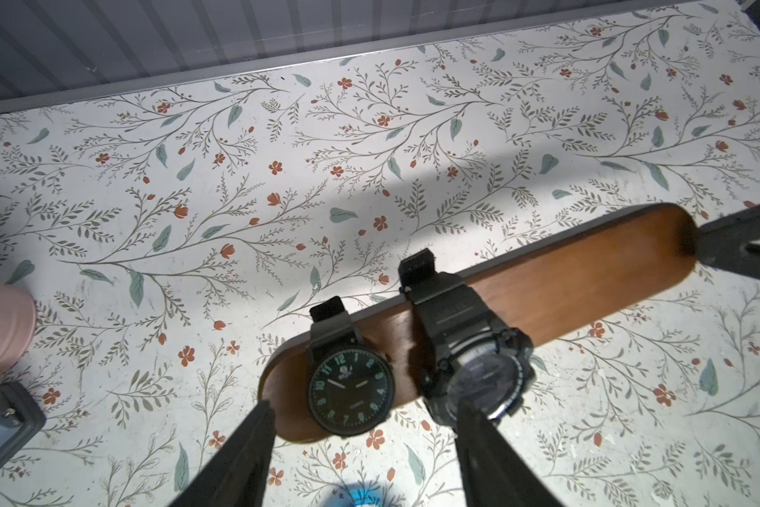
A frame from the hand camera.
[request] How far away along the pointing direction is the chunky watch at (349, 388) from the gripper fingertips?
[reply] 0.023 m
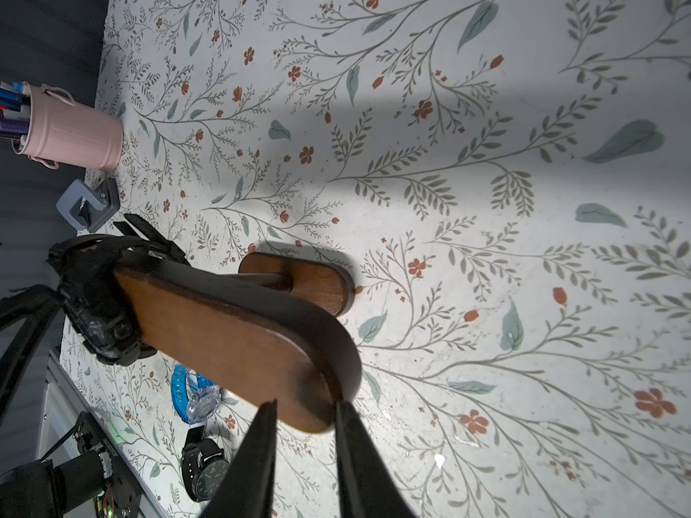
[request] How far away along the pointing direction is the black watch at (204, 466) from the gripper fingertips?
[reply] 0.118 m
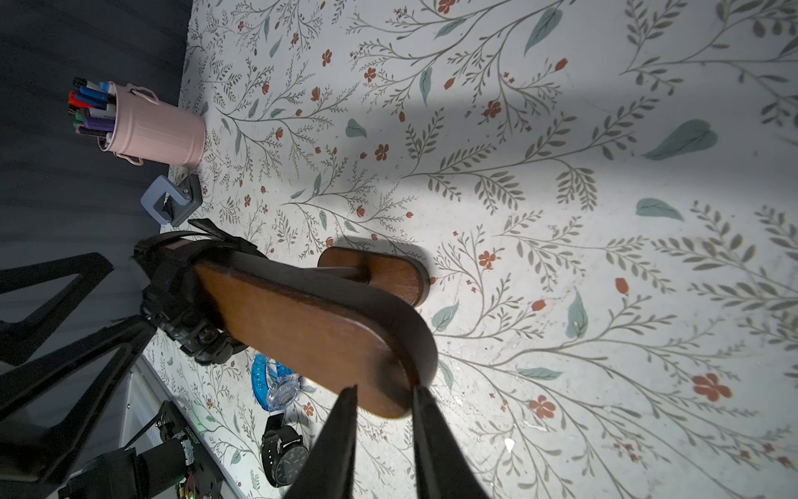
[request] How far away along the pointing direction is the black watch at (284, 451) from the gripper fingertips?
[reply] 0.117 m
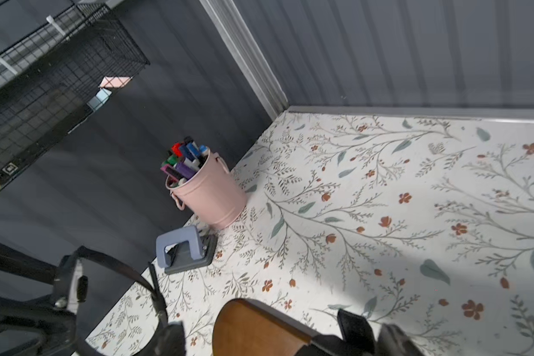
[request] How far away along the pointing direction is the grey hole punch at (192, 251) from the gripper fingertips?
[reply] 0.311 m
